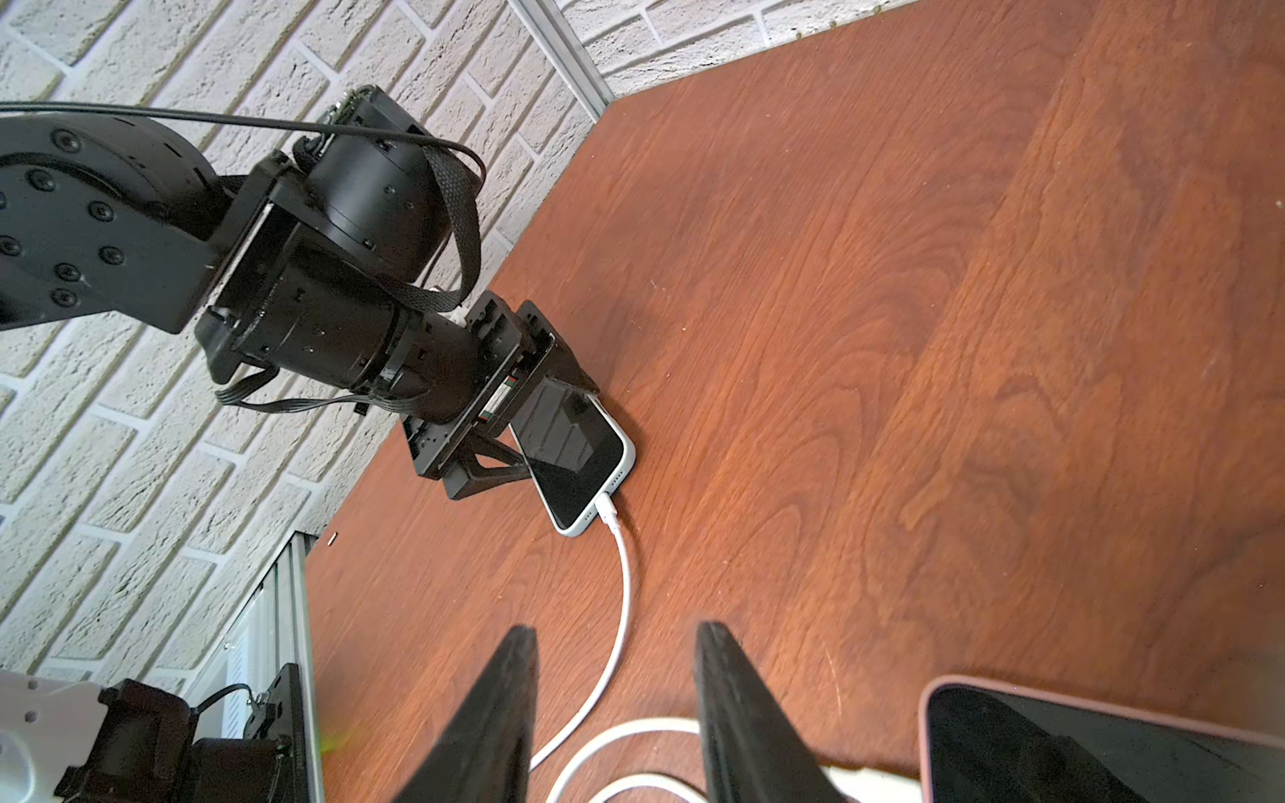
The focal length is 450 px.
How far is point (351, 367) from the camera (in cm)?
21.6
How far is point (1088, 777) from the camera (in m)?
0.129
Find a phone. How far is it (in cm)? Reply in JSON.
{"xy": [577, 472], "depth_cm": 31.1}
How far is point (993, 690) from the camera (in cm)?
14.8
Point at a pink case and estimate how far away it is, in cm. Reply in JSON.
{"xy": [1043, 737], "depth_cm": 13.8}
